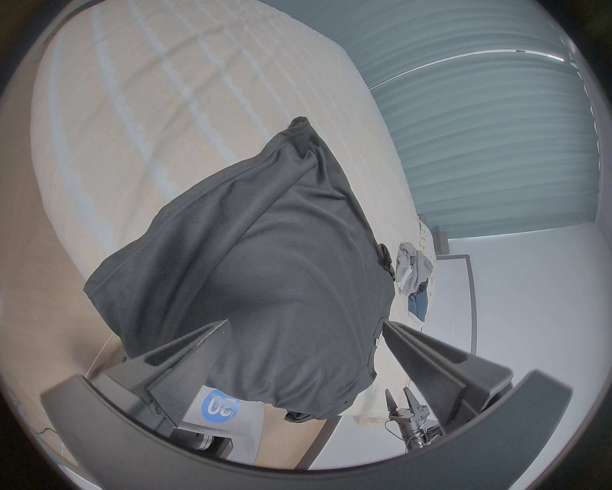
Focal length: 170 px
Estimate the camera's range to the spot at pixel (271, 225). Roughly is fine. Write numbers in words.
Answer:
Twenty centimetres.
does the spot at pixel (324, 226) sit further than 12 centimetres away from the lens
(Y/N)
Answer:
Y.
Which has the lower depth value, the spot at pixel (297, 382) or the spot at pixel (233, 187)?
Answer:
The spot at pixel (233, 187).
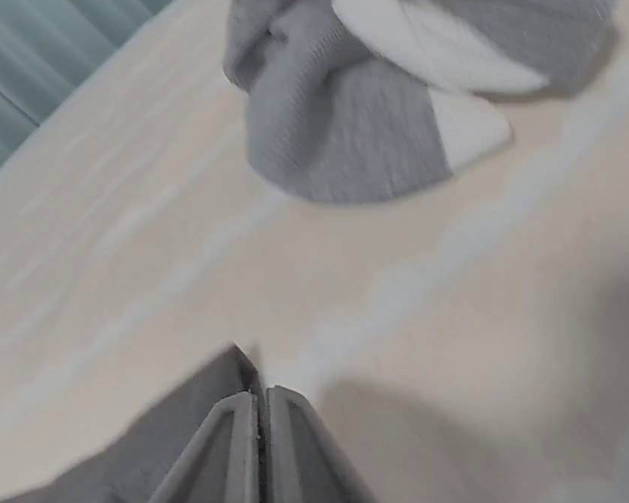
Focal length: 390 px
Estimate the camera's range to the spot at pixel (564, 177). Roughly is fine. Write numbers in words.
Answer:
Eleven centimetres.
does the spot at pixel (214, 370) sit further than 7 centimetres away from the lens
(Y/N)
Answer:
Y.
Which has the lower depth value, the spot at pixel (520, 37) or the spot at pixel (540, 412)?
Answer:
The spot at pixel (540, 412).
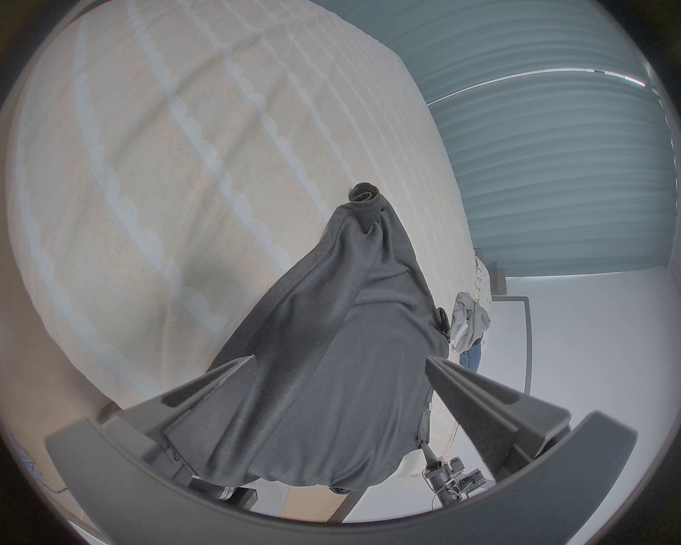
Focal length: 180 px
Estimate the camera's range to the spot at pixel (308, 106). Roughly is fine. Write numbers in words.
Answer:
Eighteen centimetres.
does the spot at pixel (258, 267) sit further than 8 centimetres away from the lens
(Y/N)
Answer:
Y.
Which has the lower depth value, the spot at pixel (500, 322) or the spot at pixel (214, 199)?
Answer:
The spot at pixel (214, 199).
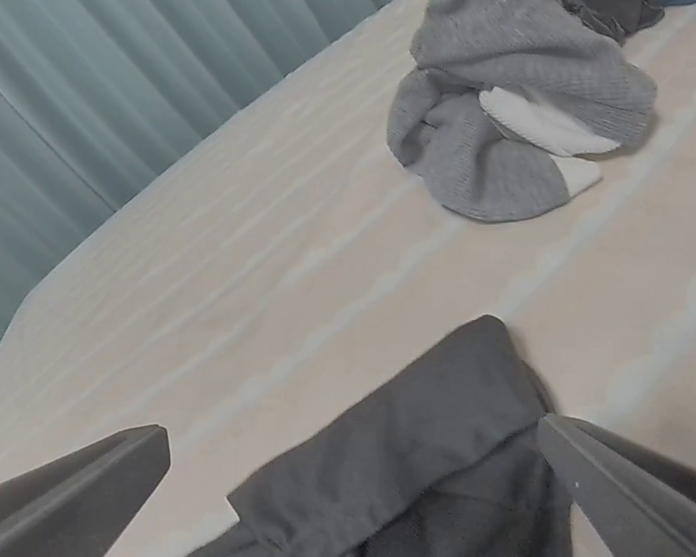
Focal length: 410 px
Estimate the camera's range to the spot at pixel (593, 59). Roughly is fine. Write numbers in words.
Answer:
Twenty centimetres.
does the spot at pixel (137, 256) sit further than 200 centimetres away from the lens
(Y/N)
Answer:
N.
Which has the lower depth value, the spot at pixel (254, 188) or the spot at pixel (37, 0)?
Answer:
The spot at pixel (254, 188).
